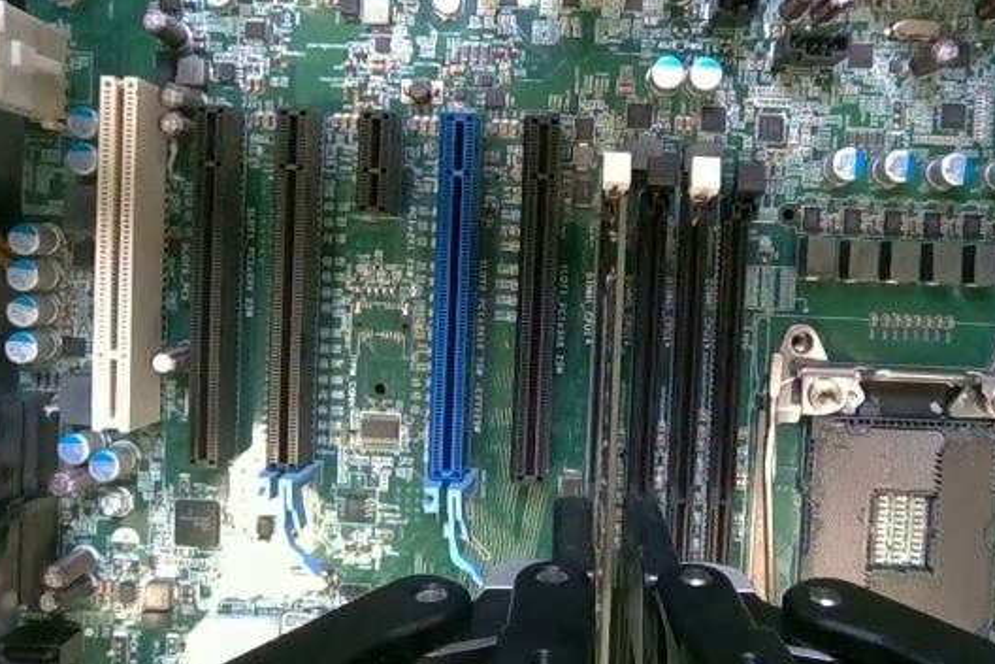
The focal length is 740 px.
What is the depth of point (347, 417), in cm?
19.3
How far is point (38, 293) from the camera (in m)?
0.187
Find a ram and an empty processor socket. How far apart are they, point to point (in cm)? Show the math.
Ram: at (611, 381), depth ≈ 18.8 cm
Empty processor socket: at (901, 497), depth ≈ 18.8 cm
Difference across the image ≈ 8.0 cm
Depth difference = 18.8 - 18.8 = 0.0 cm
Total distance = √(difference across the image² + depth difference²) = √(8.0² + 0.0²) = 8.0 cm
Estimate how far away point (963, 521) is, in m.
0.188
